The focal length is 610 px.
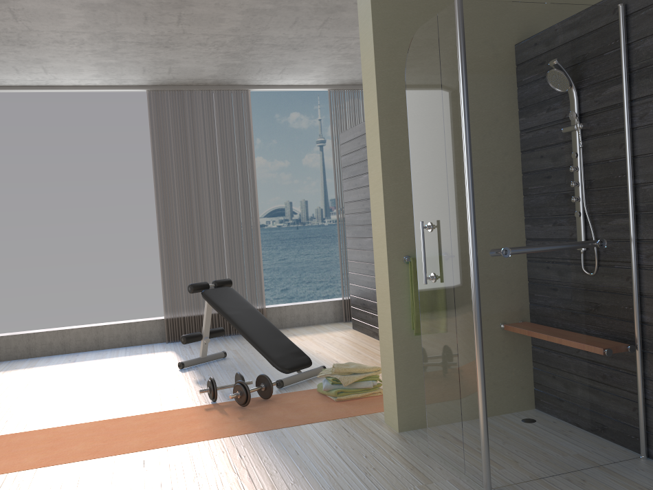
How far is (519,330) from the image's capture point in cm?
261

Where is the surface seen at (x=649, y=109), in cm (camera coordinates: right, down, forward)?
(141, -59, 268)

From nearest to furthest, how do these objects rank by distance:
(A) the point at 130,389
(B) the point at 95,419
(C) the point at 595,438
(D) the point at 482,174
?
(D) the point at 482,174, (C) the point at 595,438, (B) the point at 95,419, (A) the point at 130,389

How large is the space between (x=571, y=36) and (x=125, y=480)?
292 centimetres

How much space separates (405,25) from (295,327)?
4.37 metres

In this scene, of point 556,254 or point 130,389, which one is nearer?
point 556,254

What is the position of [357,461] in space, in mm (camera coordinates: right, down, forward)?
(151, 1071, 3017)

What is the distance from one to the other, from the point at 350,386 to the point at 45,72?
410 cm

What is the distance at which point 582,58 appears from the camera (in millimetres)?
2687

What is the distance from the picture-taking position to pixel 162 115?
6.56m

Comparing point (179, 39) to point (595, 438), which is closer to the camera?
point (595, 438)

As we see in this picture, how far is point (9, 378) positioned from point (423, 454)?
13.3 feet

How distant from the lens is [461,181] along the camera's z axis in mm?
2580

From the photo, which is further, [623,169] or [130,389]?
[130,389]

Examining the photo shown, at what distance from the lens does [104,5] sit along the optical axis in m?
4.12

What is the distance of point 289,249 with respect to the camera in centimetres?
3727

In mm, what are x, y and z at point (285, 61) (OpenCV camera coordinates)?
(-395, -1771, 5878)

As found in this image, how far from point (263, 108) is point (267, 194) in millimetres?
5194

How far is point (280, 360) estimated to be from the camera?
182 inches

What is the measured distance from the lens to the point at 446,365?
284 cm

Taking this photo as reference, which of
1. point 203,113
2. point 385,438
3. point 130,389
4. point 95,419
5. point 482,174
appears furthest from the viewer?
point 203,113

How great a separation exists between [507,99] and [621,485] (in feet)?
5.56

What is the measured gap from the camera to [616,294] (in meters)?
2.76
